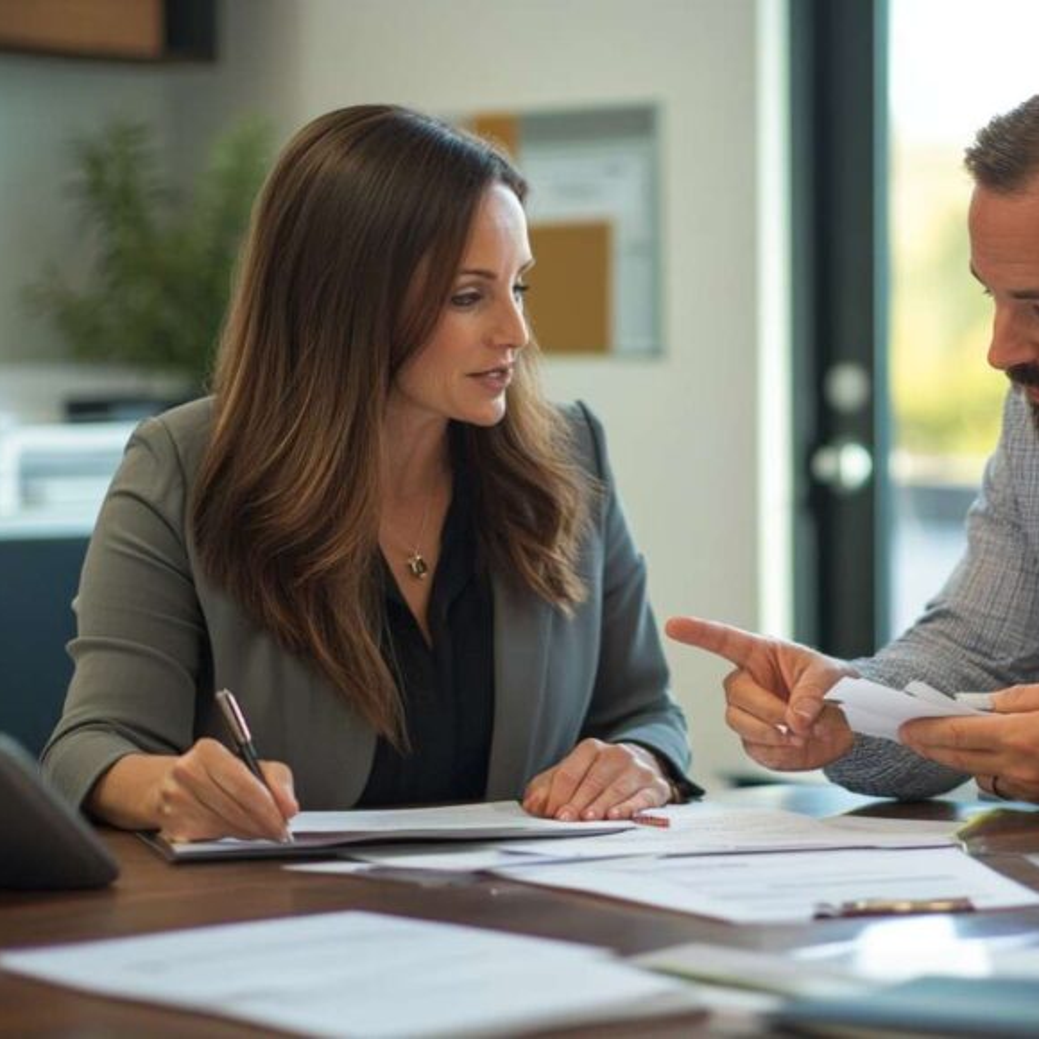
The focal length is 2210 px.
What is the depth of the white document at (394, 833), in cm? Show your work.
Edges: (161, 853), (632, 821)
Physical size ≈ 34.8 cm
Apparent size = sqrt((632 - 161)^2 + (853 - 821)^2) = 472 px
Distance from the camera = focal length * physical size / apparent size = 2210 * 34.8 / 472 = 162.9 cm
